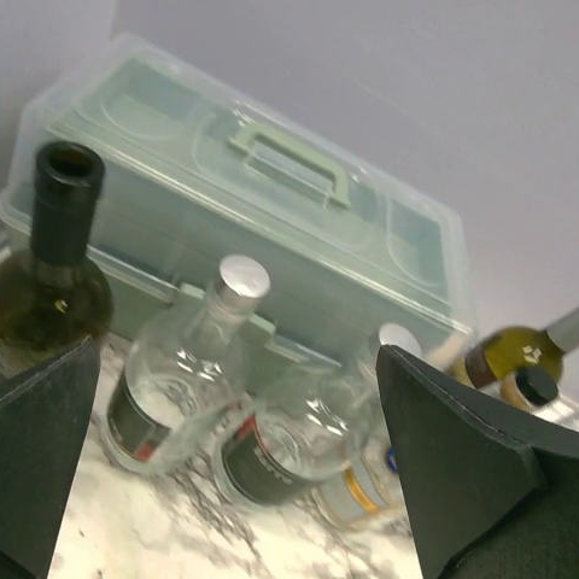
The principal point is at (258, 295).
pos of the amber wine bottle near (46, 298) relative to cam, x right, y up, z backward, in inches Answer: (-4.5, -0.1, -10.0)
